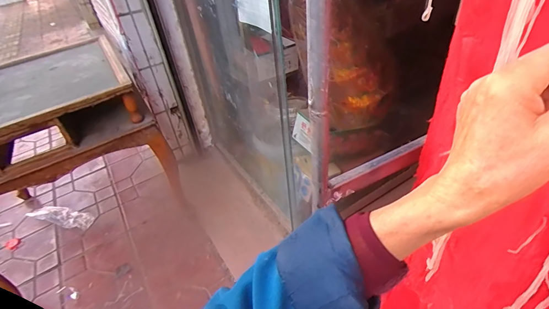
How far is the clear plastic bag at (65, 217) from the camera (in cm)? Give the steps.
Edges: (28, 213), (89, 227)
Real span ~ 31.4 cm
Span in the image = sqrt((89 - 28)**2 + (227 - 213)**2) = 63 px
Focal length ~ 310 px
Distance = focal length * real span / span in the image = 310 * 31.4 / 63 = 154.5 cm
